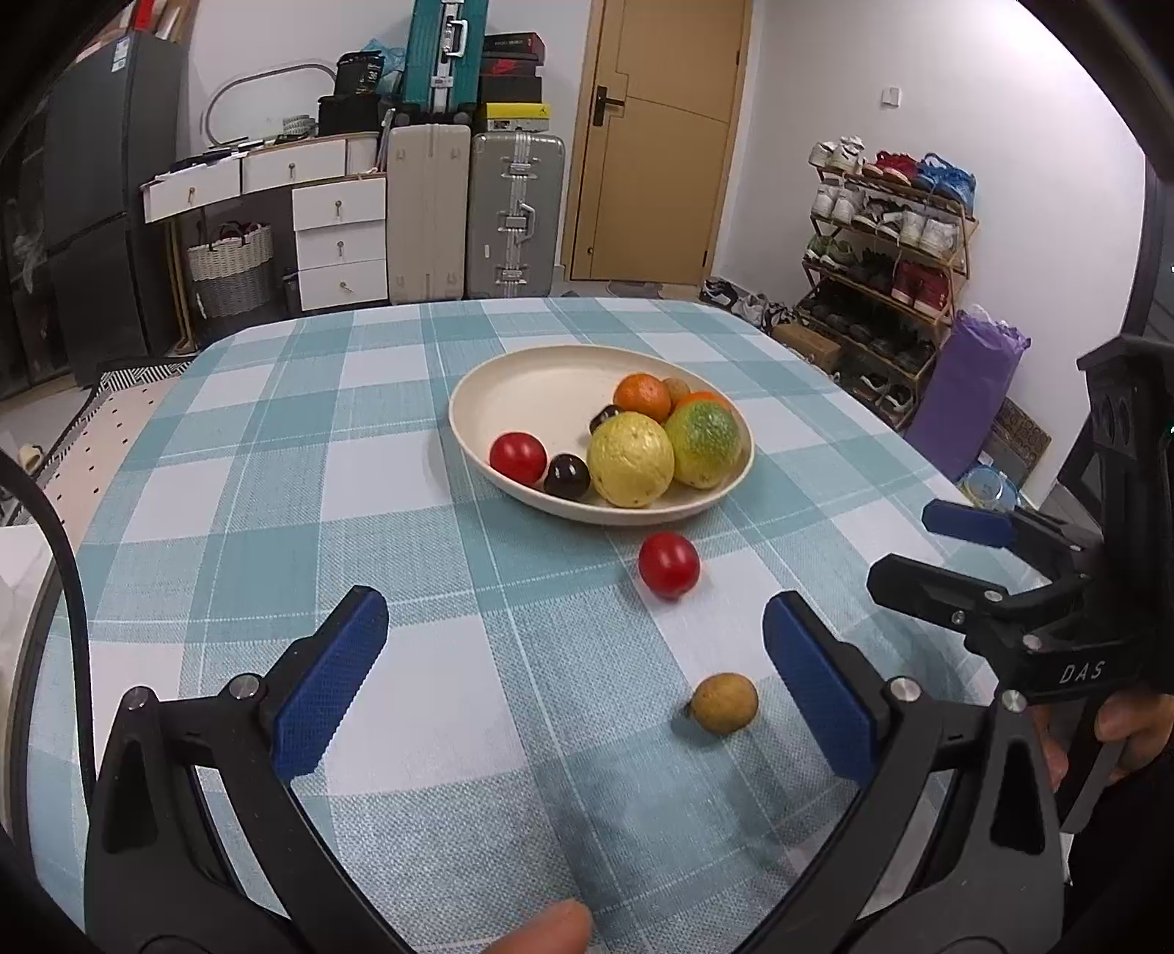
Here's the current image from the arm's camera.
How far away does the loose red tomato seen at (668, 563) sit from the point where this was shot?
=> Around 19.5 cm
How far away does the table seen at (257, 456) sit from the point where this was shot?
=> Around 25.0 cm
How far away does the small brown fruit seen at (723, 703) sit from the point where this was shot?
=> Around 14.2 cm
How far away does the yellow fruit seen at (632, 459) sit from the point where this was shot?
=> Around 22.1 cm
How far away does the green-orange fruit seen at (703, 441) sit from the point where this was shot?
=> Around 24.0 cm
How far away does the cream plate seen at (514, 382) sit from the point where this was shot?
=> Around 33.5 cm
